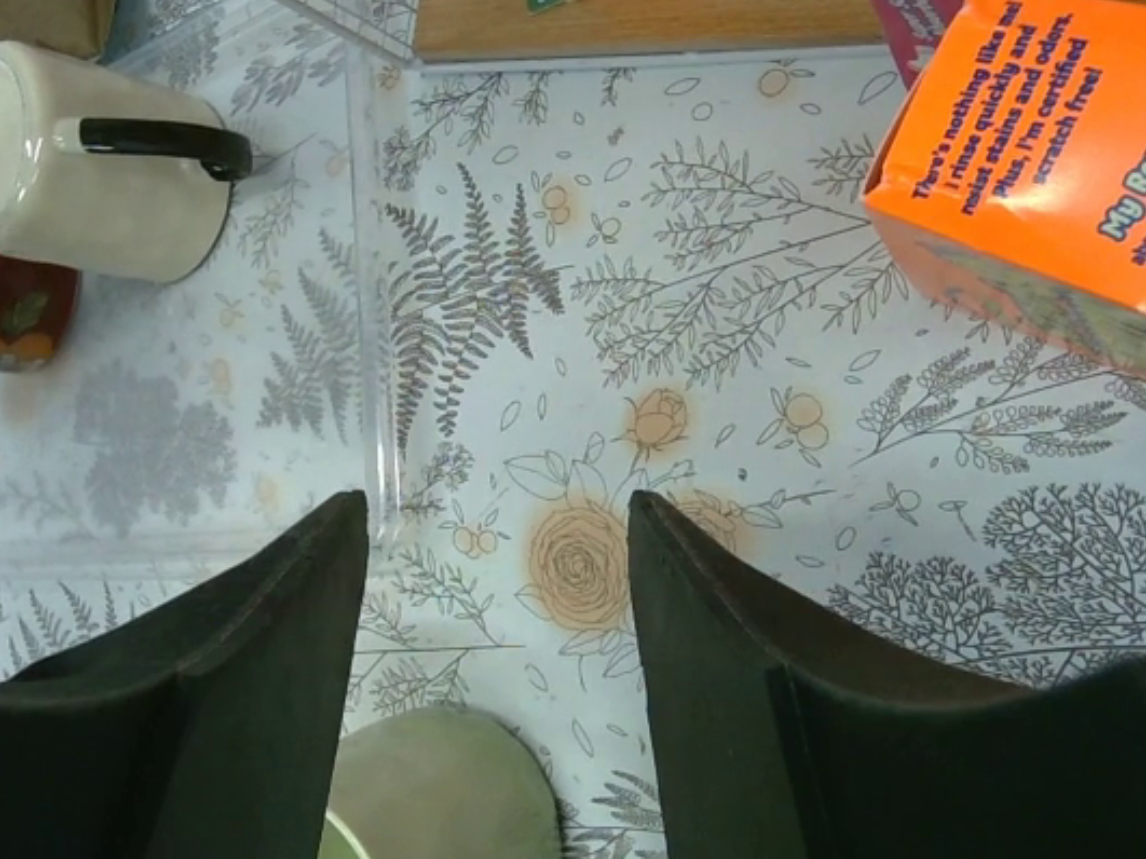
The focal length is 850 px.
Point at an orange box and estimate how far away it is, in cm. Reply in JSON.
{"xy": [1028, 193], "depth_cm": 12.4}
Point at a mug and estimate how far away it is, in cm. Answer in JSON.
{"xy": [83, 167], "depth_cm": 32.7}
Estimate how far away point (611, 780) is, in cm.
27.5
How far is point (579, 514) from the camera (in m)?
0.283
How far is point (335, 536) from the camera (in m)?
0.120
